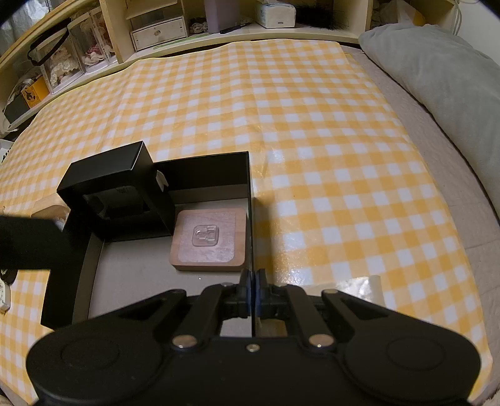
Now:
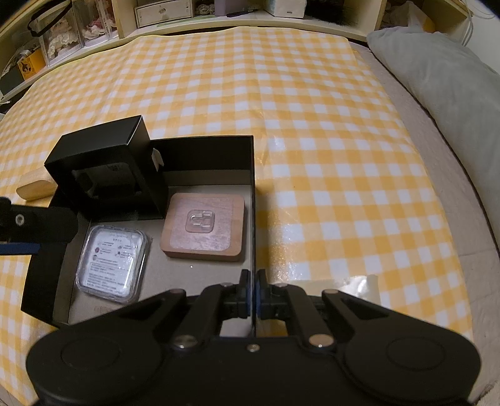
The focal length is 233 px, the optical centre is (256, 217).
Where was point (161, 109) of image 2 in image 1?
[164, 131]
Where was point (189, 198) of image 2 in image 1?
[194, 214]
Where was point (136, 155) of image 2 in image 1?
[141, 177]
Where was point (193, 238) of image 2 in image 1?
[200, 252]
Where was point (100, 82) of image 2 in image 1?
[104, 108]
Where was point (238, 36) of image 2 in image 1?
[233, 52]
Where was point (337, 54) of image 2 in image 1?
[330, 59]
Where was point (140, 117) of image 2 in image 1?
[141, 143]
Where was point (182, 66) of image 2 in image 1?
[180, 86]
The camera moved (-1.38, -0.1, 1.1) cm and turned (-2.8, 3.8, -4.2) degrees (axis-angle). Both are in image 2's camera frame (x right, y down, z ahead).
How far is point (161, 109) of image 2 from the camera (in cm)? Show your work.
Same point in image 1: (164, 131)
Lens distortion: too large to triangulate
Depth by eye ≈ 30.3 cm
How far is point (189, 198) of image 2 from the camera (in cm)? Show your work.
Same point in image 1: (194, 214)
Lens distortion: small
With the camera's turn undone = (194, 214) rotated by (2.8, -3.8, 4.2) degrees = (178, 197)
Disparity in x = 178 - 189 = -11 px
Pixels from centre = 178 - 256 = -78 px
Depth = (focal length * move right - pixels from centre * move ahead) / disparity = (233 * (-1.38) - (-78) * 1.1) / (-11) = (-321.54 - (-85.8)) / (-11) = -235.74 / (-11) = 21.4 cm
